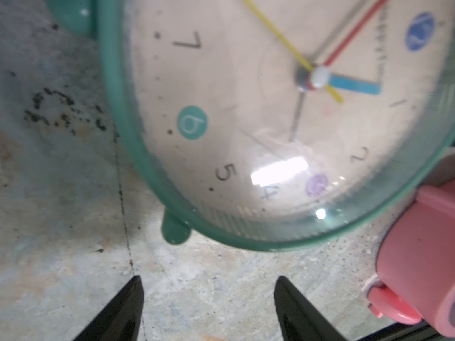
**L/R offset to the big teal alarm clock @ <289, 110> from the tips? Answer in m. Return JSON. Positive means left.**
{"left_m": -0.031}

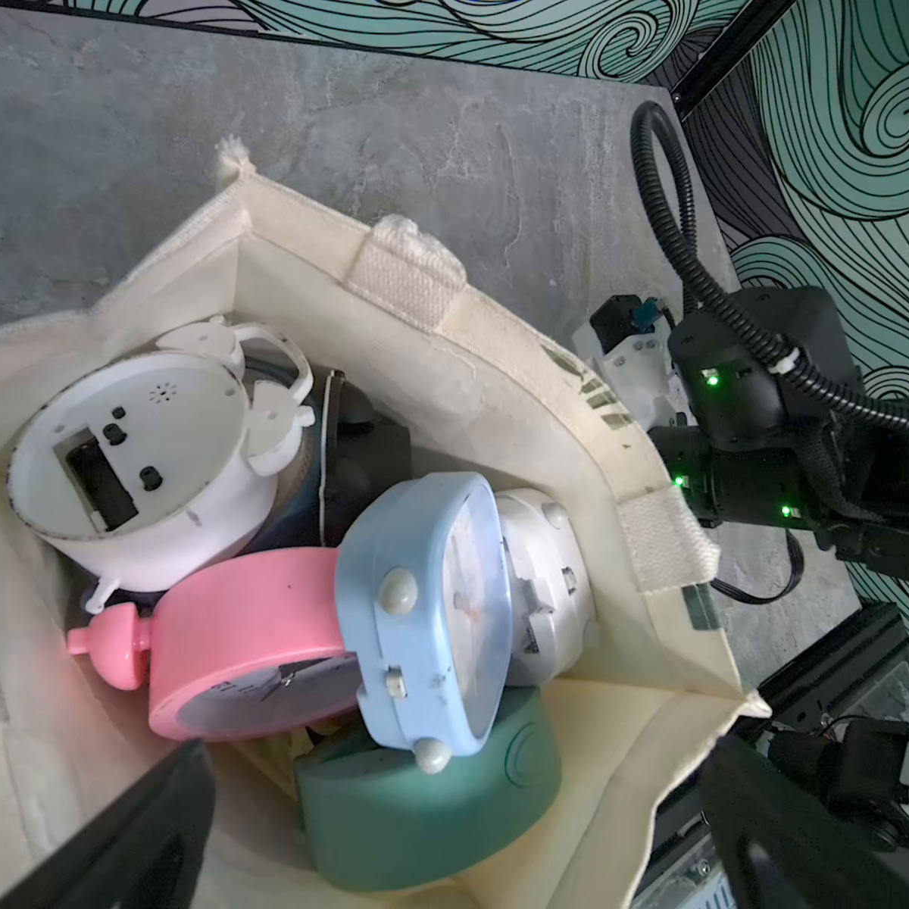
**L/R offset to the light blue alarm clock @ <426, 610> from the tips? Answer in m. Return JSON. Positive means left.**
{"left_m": 0.011}

